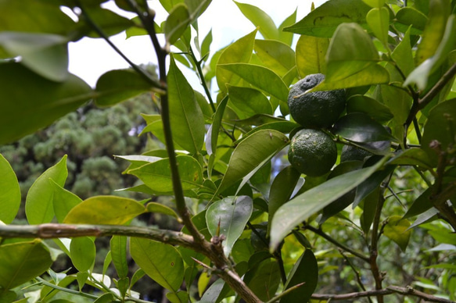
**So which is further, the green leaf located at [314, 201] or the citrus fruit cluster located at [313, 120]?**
The citrus fruit cluster, by depth.

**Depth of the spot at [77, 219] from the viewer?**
The depth is 0.467 m.

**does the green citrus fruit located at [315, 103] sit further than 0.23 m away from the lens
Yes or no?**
Yes

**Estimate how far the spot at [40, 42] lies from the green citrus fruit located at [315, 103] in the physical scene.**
The distance is about 0.259 m.

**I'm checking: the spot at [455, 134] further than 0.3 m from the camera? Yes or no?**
Yes

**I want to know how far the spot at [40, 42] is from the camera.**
Close to 0.385 m.

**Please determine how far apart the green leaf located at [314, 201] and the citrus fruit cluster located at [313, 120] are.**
~0.139 m

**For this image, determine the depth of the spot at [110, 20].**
Somewhere near 0.435 m.

